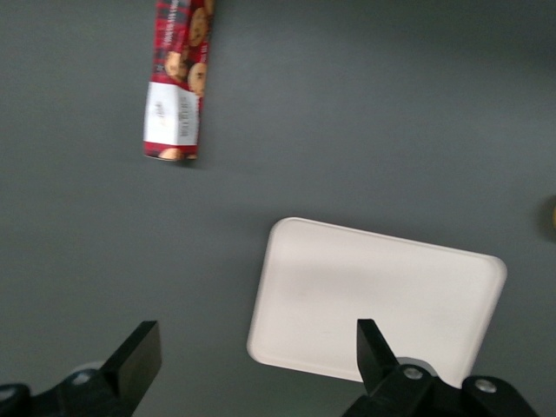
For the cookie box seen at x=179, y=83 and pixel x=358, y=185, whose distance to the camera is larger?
pixel x=358, y=185

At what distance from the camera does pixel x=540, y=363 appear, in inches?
23 in

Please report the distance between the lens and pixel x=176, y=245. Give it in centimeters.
55 cm

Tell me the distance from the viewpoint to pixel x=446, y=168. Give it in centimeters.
52 cm

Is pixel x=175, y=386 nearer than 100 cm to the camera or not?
yes

